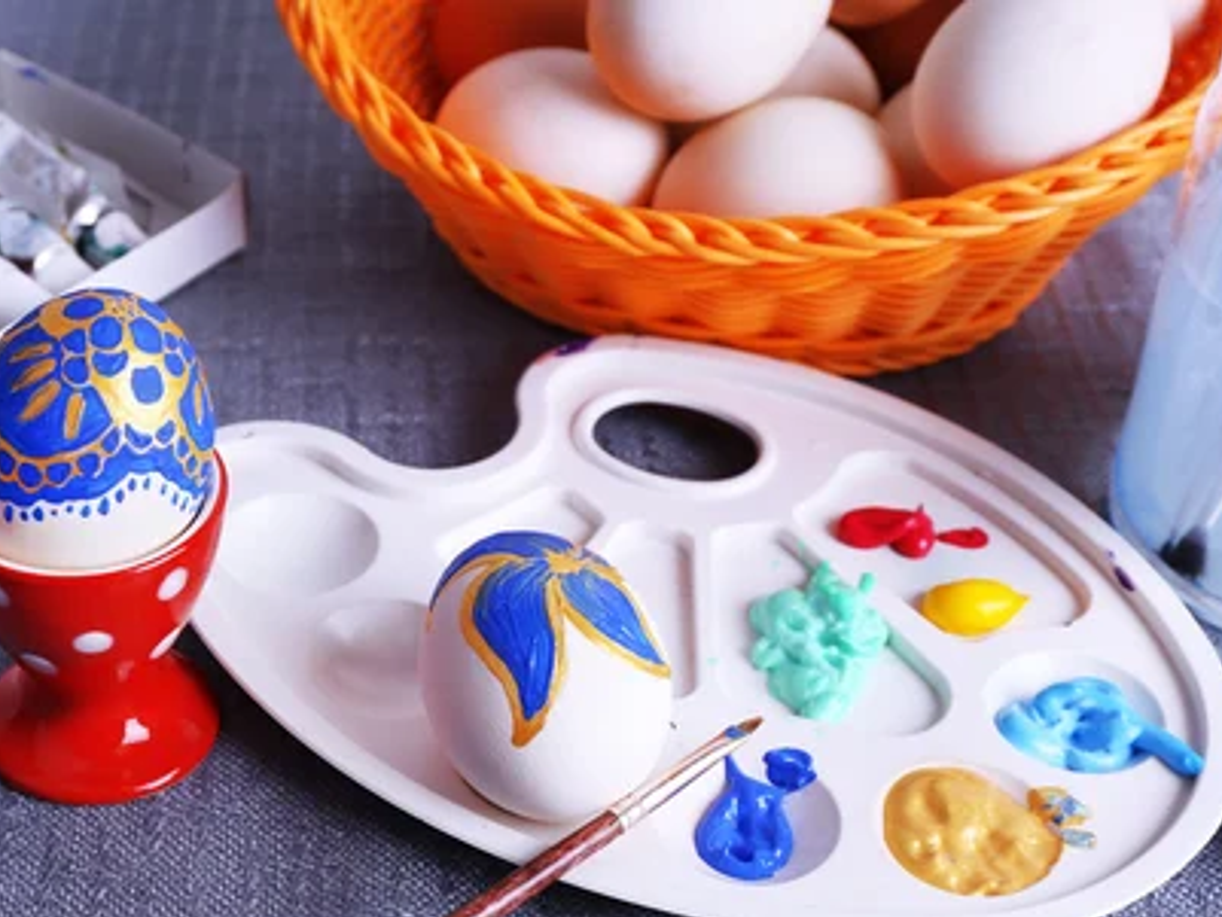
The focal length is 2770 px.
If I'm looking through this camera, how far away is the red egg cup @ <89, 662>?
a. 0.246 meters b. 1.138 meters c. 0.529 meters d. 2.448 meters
c

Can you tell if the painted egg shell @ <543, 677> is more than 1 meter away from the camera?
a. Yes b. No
b

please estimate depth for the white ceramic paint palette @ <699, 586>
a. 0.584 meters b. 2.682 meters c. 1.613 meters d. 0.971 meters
a

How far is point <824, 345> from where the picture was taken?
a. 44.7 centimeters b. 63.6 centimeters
b

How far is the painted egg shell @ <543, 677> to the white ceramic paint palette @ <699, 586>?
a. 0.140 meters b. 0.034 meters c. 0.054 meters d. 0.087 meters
d

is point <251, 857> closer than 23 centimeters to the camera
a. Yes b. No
b

